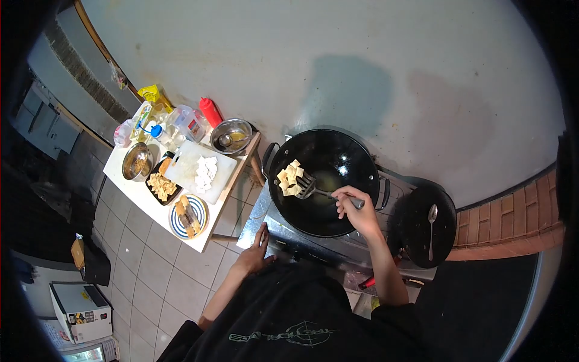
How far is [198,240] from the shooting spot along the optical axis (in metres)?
0.68

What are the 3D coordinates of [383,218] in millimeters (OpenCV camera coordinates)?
(330, 135, 565)

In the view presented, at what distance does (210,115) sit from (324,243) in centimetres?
70.6

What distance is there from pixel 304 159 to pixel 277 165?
0.10 m

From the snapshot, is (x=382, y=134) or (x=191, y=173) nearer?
(x=382, y=134)

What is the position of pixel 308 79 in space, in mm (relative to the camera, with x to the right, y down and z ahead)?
(58, -271, 452)

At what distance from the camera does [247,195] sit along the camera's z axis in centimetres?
149.4

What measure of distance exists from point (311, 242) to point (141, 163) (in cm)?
94.5

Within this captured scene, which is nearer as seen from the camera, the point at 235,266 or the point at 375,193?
the point at 235,266

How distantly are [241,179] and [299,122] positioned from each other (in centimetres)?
99.2

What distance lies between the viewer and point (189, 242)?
66.7 centimetres

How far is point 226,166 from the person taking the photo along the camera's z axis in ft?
2.24

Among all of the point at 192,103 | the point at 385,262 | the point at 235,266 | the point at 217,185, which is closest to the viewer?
the point at 385,262

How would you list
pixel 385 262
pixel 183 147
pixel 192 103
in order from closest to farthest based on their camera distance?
pixel 385 262, pixel 183 147, pixel 192 103

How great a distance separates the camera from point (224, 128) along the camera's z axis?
79.1 centimetres

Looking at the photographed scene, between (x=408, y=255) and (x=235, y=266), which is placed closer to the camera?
(x=235, y=266)

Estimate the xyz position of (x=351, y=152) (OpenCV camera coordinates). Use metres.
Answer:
(0.202, -0.083, 0.551)

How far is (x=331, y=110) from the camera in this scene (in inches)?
20.89

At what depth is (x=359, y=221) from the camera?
35.1 cm

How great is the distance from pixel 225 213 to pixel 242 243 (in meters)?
0.89

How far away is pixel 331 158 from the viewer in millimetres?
580

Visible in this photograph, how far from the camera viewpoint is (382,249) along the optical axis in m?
0.33

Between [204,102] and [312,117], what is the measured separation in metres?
0.46
